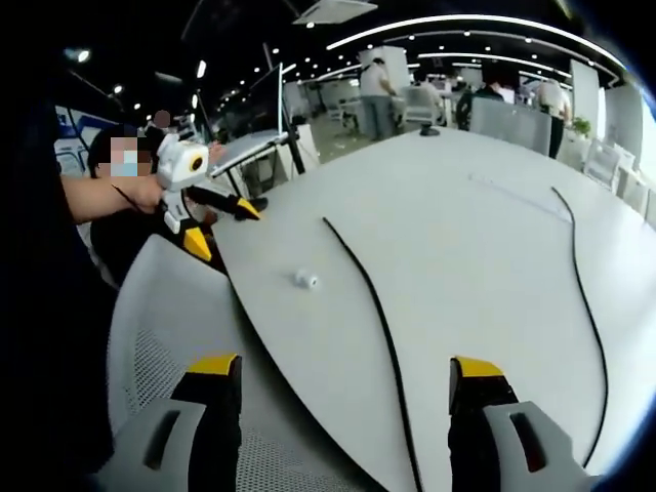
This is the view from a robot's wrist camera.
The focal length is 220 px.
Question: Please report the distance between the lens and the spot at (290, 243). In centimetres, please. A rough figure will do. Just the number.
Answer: 40

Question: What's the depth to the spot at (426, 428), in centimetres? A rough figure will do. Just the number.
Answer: 14

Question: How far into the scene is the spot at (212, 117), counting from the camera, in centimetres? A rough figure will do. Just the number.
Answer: 345

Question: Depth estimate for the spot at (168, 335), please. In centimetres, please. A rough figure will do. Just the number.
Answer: 18

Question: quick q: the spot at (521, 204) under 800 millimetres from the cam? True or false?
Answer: True

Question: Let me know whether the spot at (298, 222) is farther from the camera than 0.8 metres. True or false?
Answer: False

